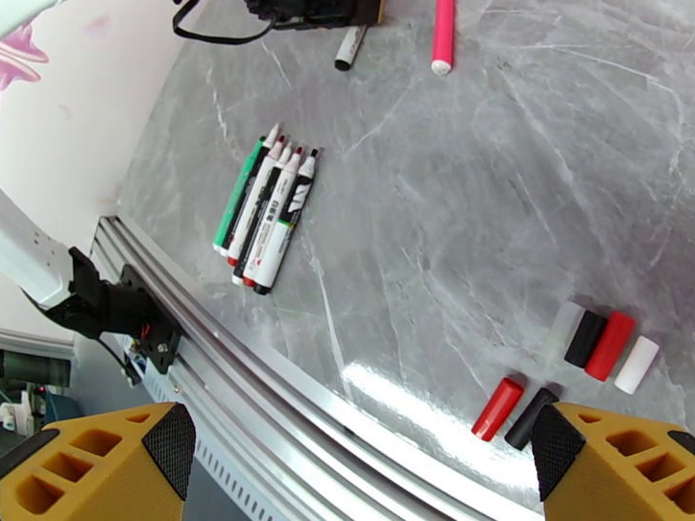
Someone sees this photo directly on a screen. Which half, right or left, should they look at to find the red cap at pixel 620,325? right
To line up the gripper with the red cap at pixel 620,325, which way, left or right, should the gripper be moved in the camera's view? right
